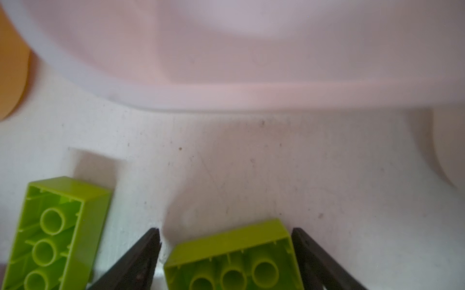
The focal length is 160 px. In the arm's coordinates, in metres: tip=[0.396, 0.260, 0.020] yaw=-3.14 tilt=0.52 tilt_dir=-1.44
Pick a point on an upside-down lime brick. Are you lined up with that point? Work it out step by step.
Upside-down lime brick: pixel (234, 261)
Going straight down, the gripper lands at: (221, 236)
Offset right in the picture ≈ 0.008 m
Offset up in the picture ≈ -0.005 m
Picture right, in the arm's axes = (cos(yaw), sin(yaw)) = (cos(-3.14), sin(-3.14)) = (-1.000, -0.002)
Picture up, in the arm's axes = (-sin(yaw), cos(yaw)) = (0.002, -1.000)
Move = offset right · picture right + offset up · picture up = 0.008 · (-1.000, -0.002) + (-0.005) · (0.002, -1.000) = (-0.008, 0.005) m
Goal = tip + move = (0.396, 0.260) + (-0.008, 0.005) = (0.388, 0.265) m
Distance to move = √((-0.008)² + 0.005²) = 0.009 m
Lined up (within 0.02 m)? 0.009 < 0.02, so yes
